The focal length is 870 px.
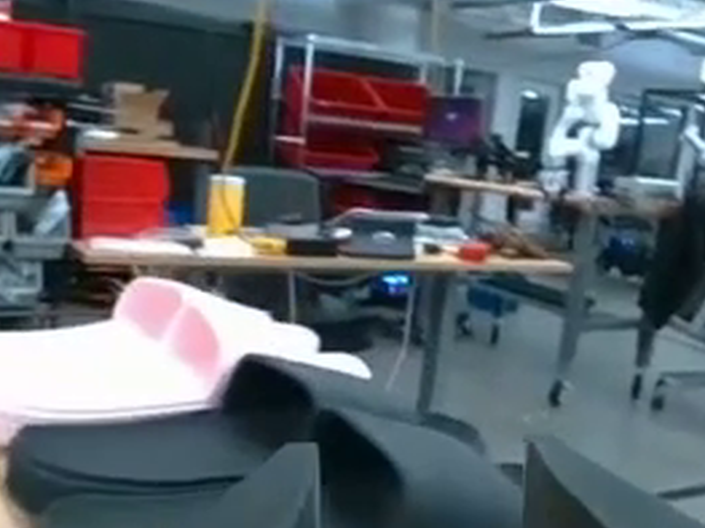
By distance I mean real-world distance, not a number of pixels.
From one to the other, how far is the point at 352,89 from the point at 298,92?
39.7 centimetres

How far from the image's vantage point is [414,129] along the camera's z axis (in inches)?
214.48

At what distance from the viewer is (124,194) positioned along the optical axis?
100.18 inches

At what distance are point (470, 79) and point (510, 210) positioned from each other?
1.790 meters

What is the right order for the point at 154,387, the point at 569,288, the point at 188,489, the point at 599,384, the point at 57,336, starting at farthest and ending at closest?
the point at 599,384, the point at 569,288, the point at 57,336, the point at 154,387, the point at 188,489

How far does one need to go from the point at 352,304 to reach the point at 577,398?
130.9 centimetres

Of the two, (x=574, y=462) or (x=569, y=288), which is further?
(x=569, y=288)

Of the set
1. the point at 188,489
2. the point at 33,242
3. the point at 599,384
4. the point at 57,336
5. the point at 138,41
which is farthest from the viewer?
the point at 138,41

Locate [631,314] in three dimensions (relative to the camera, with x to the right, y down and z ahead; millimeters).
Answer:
(1356, 253, 4256)

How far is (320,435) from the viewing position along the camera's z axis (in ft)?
1.244

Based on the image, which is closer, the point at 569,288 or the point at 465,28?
the point at 569,288

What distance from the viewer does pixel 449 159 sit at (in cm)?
506.9

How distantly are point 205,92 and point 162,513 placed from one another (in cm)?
513.8

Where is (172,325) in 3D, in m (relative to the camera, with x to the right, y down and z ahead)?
(-0.111, 0.038, 0.531)

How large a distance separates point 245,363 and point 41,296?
78.65 inches

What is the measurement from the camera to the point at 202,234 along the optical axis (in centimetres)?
273.4

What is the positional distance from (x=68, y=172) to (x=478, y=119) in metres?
3.169

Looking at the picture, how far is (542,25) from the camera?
5.707 metres

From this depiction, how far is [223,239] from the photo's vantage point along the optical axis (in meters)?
2.685

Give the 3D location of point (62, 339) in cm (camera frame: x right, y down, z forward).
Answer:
(-19.0, 4.9, 56.2)

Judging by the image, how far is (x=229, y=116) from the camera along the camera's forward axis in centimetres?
533.9

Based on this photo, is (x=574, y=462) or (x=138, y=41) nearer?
(x=574, y=462)

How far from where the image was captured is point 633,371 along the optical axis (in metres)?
4.289
